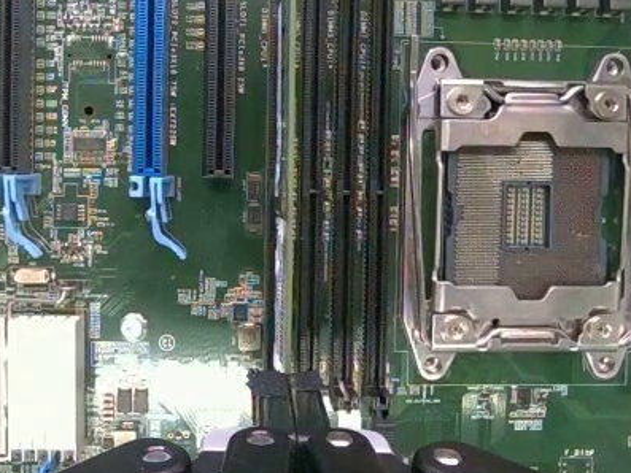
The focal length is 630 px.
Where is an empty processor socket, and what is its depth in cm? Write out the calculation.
Location: (525, 211)
Edges: (531, 80), (531, 349)
Apparent size = 349 - 80 = 269 px
True size: about 8.3 cm
Distance from the camera = focal length * true size / apparent size = 630 * 8.3 / 269 = 19.4 cm
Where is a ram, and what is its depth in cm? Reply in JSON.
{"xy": [293, 157], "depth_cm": 18.8}
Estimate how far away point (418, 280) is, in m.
0.193
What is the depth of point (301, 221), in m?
0.191
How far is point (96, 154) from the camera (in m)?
0.190
